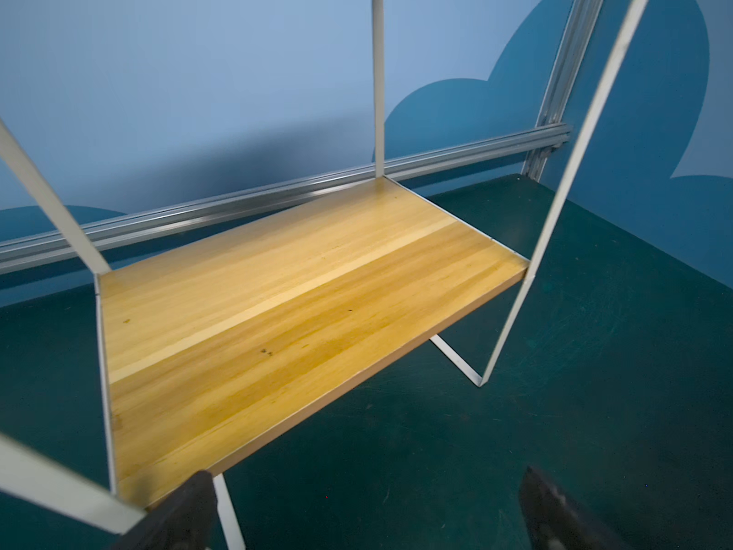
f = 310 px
Not the pixel distance, the real one: how far is the spot at pixel x=79, y=513 from the spot at pixel x=259, y=255?
179 mm
Not the pixel distance, the real one: how far is the spot at pixel x=547, y=66 from the spot at pixel x=130, y=123?
746 mm
Not the pixel distance, the real one: how far is the spot at pixel x=180, y=150 from the spot at pixel x=91, y=414?
347 mm
Depth to the spot at pixel x=429, y=247, please.
255 mm
